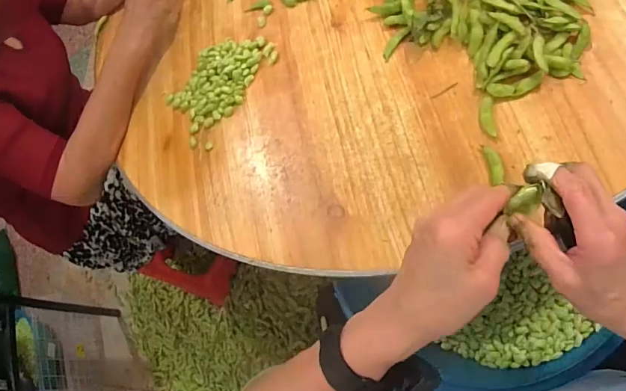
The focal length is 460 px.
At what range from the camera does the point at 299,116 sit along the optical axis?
0.51m

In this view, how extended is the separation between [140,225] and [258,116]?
0.47 meters

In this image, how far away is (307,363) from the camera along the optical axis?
0.33 meters

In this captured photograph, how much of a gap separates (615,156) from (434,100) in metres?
0.18

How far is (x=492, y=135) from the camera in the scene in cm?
39.3

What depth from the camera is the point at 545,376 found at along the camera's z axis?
0.46 meters

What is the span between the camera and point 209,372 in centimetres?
132.3

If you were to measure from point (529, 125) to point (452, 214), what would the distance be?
0.17 meters

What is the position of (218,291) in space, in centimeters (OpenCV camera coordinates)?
(-29.5, 28.7, 136.1)

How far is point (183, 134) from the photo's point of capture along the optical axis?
1.904 ft

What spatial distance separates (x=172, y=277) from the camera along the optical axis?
146.5 centimetres

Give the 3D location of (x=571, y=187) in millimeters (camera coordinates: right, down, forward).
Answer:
(168, -4, 267)

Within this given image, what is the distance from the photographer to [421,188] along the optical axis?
1.378 feet

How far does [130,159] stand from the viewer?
632 millimetres

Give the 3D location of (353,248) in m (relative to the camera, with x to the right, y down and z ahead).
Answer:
(0.038, 0.051, 0.436)
